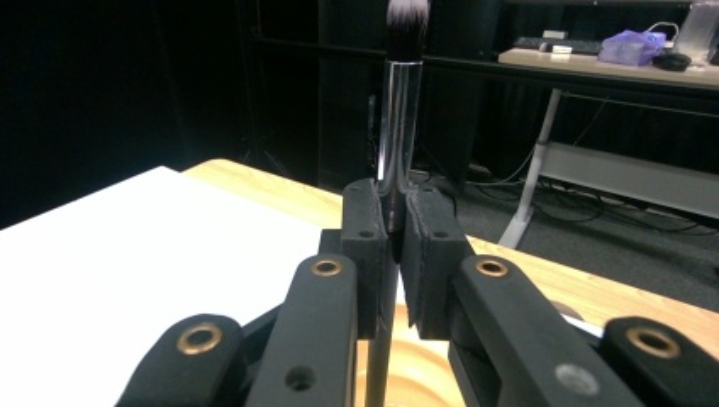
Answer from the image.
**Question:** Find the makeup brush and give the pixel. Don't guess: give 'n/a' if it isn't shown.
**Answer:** <399, 128>

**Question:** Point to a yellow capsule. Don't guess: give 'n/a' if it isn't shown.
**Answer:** n/a

